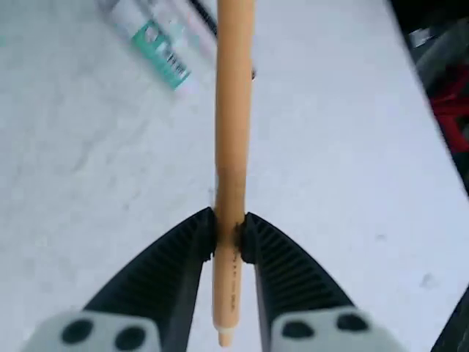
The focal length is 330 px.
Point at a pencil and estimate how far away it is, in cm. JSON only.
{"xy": [233, 110], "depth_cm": 11.4}
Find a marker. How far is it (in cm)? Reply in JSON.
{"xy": [157, 45], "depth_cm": 27.7}
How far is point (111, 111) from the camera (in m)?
0.265
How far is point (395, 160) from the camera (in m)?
0.453
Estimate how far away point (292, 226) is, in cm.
37.2
